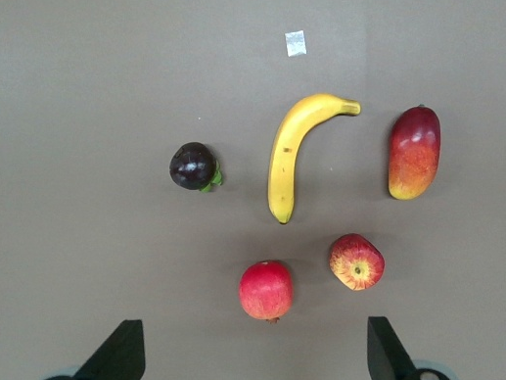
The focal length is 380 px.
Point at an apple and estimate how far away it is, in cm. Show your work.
Location: (356, 261)
Edge pixels: (335, 242), (376, 282)
Span in pixels = √((376 − 335)² + (282 − 242)²) = 57 px
Physical span ≈ 7.5 cm
Depth = focal length × physical span / span in pixels = 380 × 7.5 / 57 = 50.0 cm
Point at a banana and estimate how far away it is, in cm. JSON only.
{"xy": [293, 155], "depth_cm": 49.4}
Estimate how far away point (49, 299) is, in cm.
58.6
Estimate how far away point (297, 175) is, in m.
0.53
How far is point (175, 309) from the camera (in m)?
0.58
